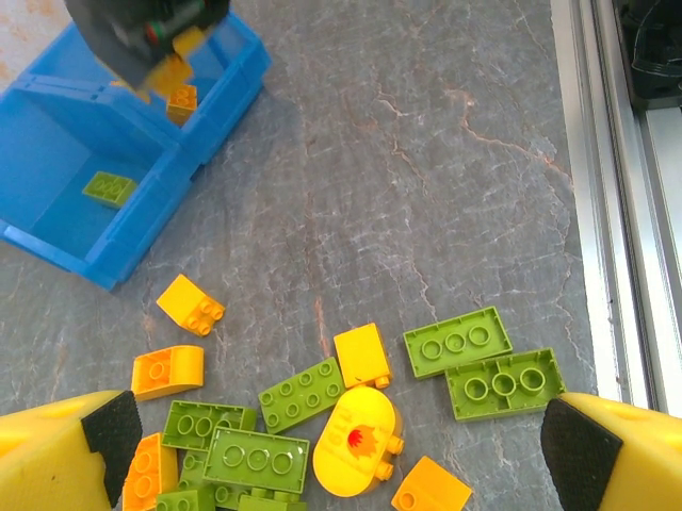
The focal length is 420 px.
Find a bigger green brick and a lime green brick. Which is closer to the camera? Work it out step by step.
Bigger green brick: pixel (313, 391), depth: about 29.4 cm
Lime green brick: pixel (112, 191), depth: about 46.0 cm
Comparison: 29.4 < 46.0
Answer: bigger green brick
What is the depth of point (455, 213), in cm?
33.4
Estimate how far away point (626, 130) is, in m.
0.321
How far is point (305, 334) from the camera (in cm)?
32.8
